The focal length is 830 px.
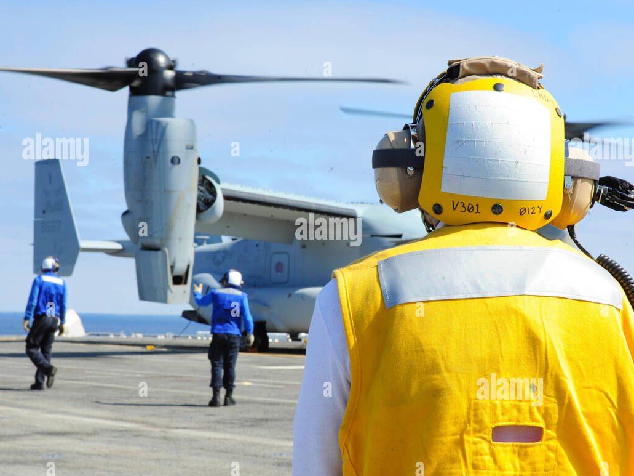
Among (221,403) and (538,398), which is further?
(221,403)

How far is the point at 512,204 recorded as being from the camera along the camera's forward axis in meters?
1.95

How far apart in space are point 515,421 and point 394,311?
0.35 metres

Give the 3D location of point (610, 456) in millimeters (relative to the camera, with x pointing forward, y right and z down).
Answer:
(1816, 653, 486)

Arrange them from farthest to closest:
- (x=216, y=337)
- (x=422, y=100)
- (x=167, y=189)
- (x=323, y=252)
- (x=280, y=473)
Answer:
(x=323, y=252) > (x=167, y=189) > (x=216, y=337) > (x=280, y=473) > (x=422, y=100)

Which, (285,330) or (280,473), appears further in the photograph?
(285,330)

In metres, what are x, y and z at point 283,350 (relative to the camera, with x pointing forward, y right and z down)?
(26.73, -1.08, 3.63)

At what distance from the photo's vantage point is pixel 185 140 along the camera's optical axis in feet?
60.2

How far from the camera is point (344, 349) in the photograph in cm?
178

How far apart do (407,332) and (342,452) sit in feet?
1.03

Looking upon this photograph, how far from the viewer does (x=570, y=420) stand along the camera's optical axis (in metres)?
1.76

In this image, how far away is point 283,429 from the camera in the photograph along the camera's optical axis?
379 inches

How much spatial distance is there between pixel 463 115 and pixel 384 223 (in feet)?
71.3

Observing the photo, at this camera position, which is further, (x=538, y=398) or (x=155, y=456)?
(x=155, y=456)

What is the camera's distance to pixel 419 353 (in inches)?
68.9

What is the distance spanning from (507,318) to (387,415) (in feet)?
1.09

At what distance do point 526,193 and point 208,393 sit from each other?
1173 cm

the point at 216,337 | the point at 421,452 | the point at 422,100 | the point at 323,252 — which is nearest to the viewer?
the point at 421,452

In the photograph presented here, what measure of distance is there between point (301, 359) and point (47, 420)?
11818 mm

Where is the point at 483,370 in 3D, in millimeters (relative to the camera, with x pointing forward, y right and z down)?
(1739, 353, 280)

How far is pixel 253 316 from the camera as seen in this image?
24883mm

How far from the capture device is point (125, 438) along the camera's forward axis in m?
8.67

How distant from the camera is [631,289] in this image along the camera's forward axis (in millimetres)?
2074
